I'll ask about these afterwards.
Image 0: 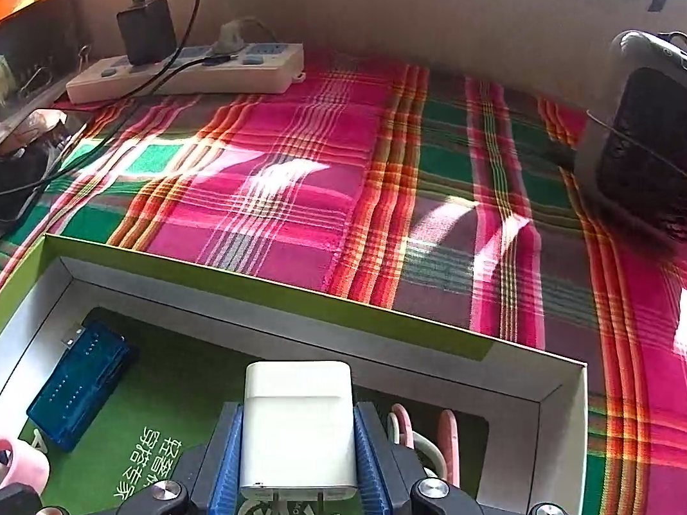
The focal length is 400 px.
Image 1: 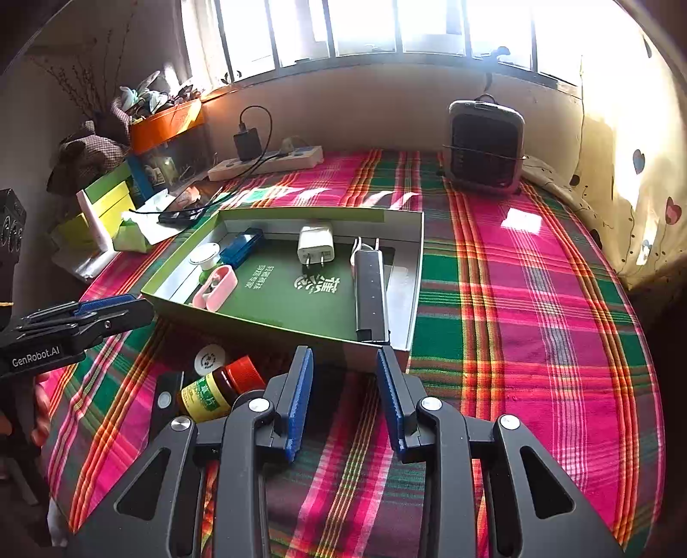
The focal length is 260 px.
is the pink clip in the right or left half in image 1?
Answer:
Left.
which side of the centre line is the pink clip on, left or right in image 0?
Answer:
Right.
